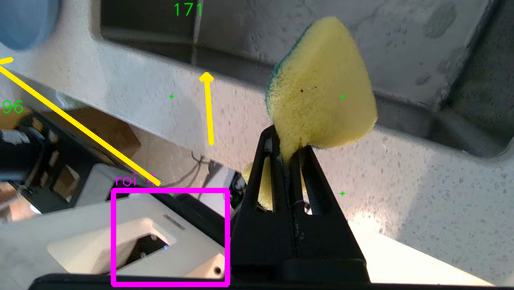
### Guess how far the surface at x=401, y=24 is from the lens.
about 39.2cm

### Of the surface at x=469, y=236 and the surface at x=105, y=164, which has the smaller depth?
the surface at x=469, y=236

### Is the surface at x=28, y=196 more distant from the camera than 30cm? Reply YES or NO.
YES

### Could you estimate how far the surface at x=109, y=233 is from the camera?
about 31.2cm

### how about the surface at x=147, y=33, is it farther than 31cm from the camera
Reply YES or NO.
YES

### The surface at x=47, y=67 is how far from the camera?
about 42.8cm

